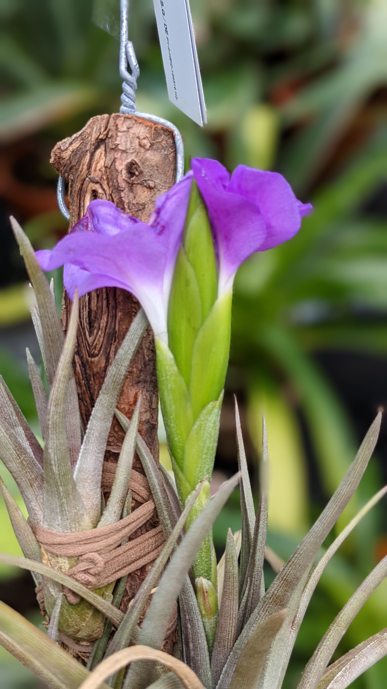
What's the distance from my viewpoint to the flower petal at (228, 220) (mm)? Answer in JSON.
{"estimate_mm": 172}
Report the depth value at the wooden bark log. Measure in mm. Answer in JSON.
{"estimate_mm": 188}
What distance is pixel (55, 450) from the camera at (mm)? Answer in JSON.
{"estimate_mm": 169}
